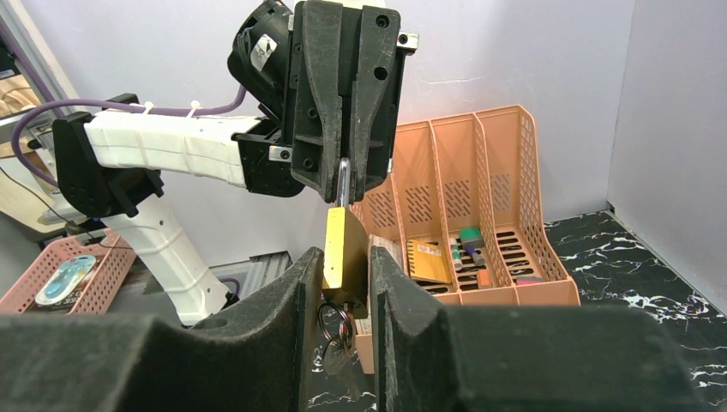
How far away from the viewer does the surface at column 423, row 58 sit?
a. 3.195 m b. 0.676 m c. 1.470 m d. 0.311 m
b

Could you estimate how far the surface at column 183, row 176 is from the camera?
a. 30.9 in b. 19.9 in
a

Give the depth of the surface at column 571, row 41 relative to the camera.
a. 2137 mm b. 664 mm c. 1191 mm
b

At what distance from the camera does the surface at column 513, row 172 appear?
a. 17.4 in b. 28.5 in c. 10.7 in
b

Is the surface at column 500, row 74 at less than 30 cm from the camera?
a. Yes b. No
b

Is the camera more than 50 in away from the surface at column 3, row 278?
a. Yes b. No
a

